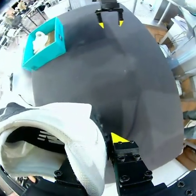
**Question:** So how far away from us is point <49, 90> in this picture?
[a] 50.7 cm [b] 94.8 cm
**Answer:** a

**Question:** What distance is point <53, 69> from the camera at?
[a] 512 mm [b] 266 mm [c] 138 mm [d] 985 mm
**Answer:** a

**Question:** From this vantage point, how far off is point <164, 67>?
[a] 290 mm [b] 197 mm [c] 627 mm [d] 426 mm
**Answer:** d

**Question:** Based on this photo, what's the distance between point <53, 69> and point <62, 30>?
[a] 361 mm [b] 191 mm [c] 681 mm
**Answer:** a

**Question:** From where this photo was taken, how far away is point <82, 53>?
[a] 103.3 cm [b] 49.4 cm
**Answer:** b

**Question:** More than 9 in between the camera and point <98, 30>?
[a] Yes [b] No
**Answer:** a

